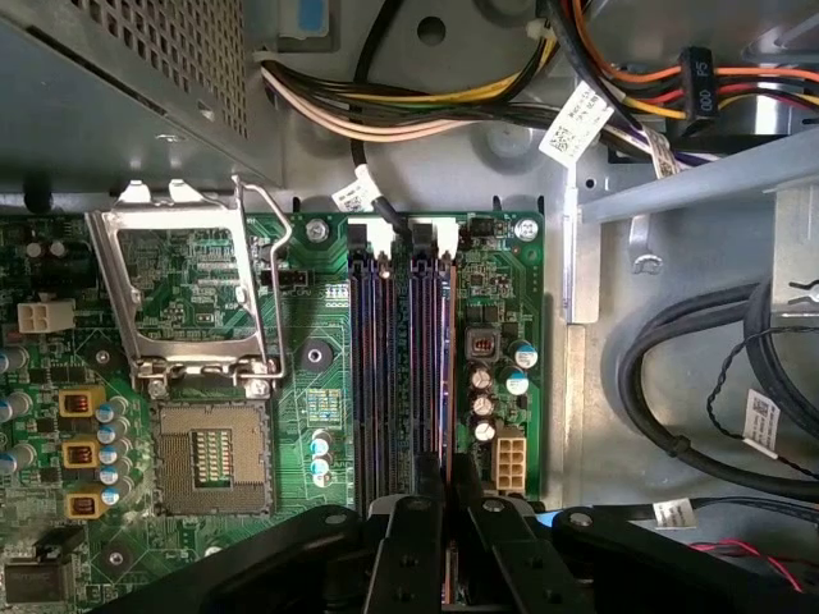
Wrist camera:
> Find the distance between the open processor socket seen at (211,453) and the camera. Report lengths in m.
around 0.180 m
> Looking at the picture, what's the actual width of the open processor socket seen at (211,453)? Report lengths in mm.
around 40 mm
